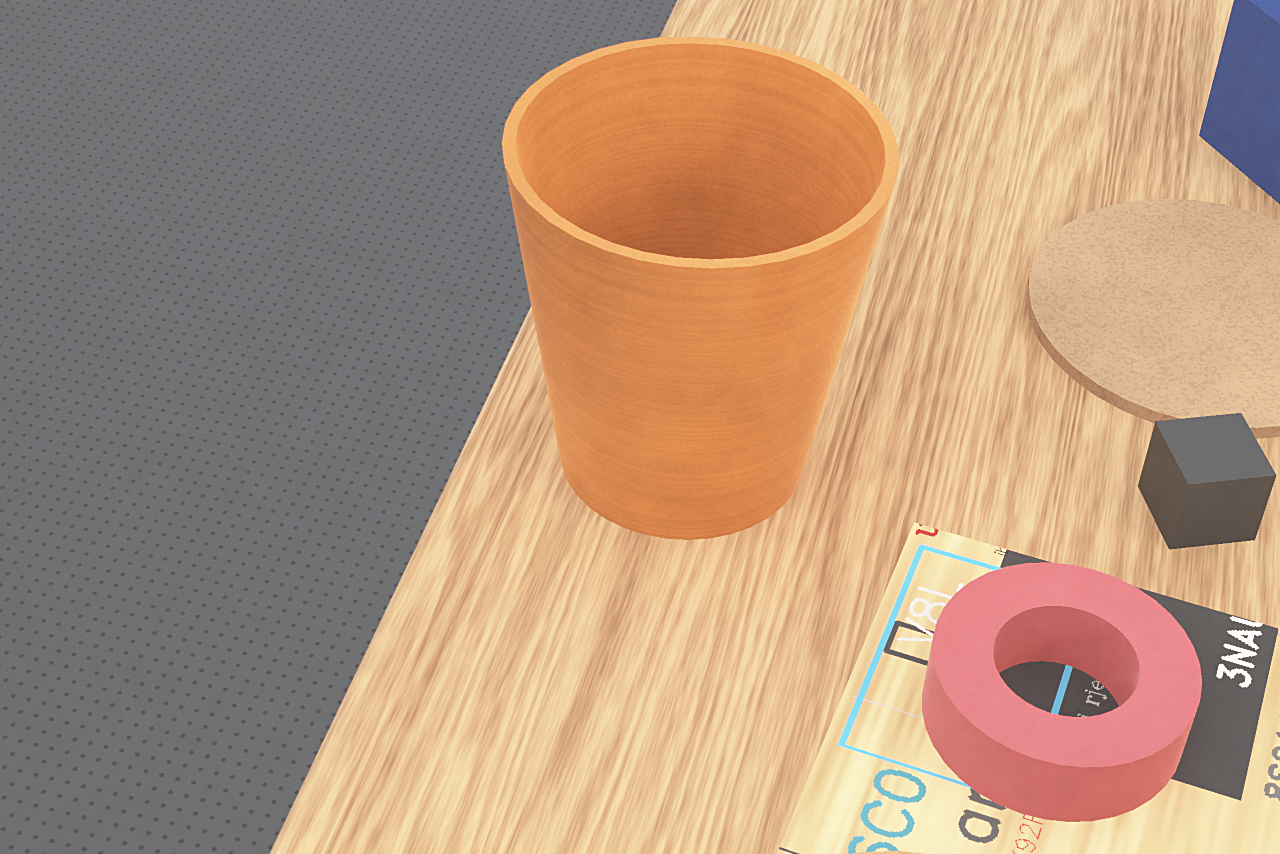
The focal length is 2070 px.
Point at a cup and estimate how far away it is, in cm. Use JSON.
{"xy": [693, 341], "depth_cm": 44.8}
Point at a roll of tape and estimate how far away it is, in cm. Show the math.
Position in the image: (1037, 742)
Endpoints: (928, 661), (1192, 722)
Size in pixels = √((1192 − 928)² + (722 − 661)²) = 271 px
True size ≈ 5.7 cm
Distance from the camera = focal length × true size / size in pixels = 2070 × 5.7 / 271 = 43.5 cm
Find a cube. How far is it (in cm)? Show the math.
Position in the image: (1206, 480)
Endpoints: (1200, 417), (1214, 544)
Size in pixels = √((1214 − 1200)² + (544 − 417)²) = 128 px
True size ≈ 3.1 cm
Distance from the camera = focal length × true size / size in pixels = 2070 × 3.1 / 128 = 50.1 cm
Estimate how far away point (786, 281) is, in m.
0.439
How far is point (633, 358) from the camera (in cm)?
45.6
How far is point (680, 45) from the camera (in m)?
0.493
